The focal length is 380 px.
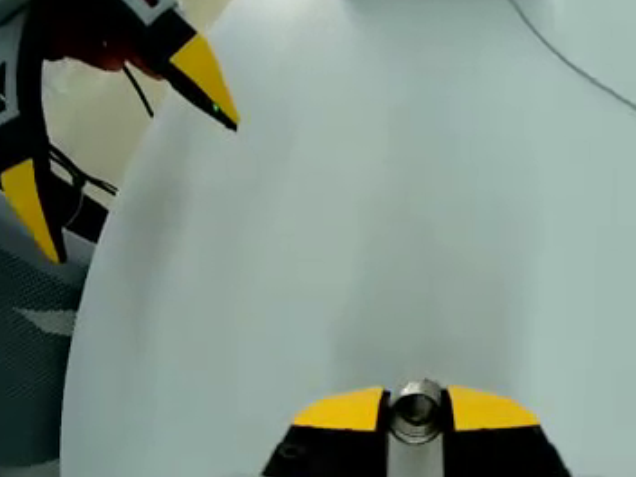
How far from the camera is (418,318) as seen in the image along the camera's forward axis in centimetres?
18.3

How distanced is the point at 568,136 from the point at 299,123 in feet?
0.59

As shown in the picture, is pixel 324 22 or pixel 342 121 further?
pixel 324 22

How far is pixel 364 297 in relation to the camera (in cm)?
19.7

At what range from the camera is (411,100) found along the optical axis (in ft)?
0.77

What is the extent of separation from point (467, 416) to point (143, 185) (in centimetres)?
28.3

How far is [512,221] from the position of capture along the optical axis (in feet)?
0.61

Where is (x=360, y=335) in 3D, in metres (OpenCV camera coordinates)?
(0.020, 0.050, 0.190)

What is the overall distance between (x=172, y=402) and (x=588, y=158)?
0.967 feet

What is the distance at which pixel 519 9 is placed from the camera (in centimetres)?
24.3

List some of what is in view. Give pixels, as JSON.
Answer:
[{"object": "spring", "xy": [414, 411]}]

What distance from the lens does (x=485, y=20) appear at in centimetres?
24.7

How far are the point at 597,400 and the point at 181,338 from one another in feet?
0.77

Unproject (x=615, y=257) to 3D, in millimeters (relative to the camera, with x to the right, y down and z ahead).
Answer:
(156, 13, 157)

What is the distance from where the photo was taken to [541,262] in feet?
0.56

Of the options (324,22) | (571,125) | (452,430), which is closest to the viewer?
(452,430)

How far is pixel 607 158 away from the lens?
17.7 cm

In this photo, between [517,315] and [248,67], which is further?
[248,67]
